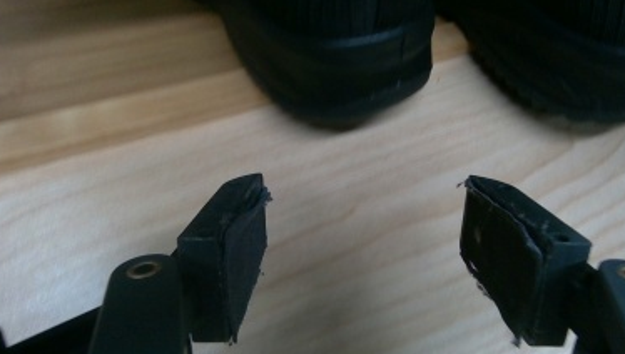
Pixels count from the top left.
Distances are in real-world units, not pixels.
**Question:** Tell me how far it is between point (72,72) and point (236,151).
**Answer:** approx. 0.097 m

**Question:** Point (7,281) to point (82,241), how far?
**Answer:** approx. 0.027 m

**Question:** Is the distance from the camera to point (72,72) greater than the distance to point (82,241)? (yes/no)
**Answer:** yes

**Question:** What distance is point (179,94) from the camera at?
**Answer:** approx. 0.181 m

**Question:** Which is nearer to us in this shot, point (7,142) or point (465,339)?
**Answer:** point (465,339)

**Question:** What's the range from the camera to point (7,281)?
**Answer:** approx. 0.142 m

